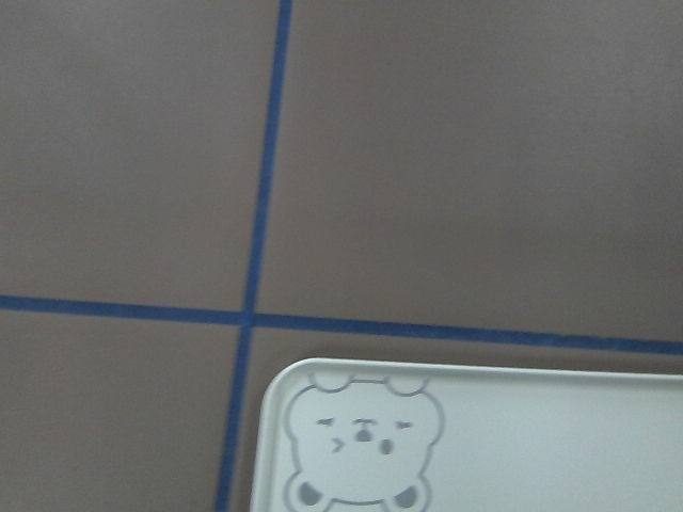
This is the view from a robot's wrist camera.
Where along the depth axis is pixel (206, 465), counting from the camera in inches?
About 13.7 inches
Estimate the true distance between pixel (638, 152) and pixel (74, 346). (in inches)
About 17.7 inches
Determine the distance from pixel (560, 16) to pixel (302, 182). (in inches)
About 9.8 inches
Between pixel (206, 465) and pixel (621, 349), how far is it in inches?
About 12.4 inches
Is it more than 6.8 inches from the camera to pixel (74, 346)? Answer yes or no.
Yes
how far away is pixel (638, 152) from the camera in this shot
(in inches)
About 15.3 inches
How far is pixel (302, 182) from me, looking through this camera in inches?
About 14.7 inches
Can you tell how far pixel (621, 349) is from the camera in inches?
About 14.6 inches
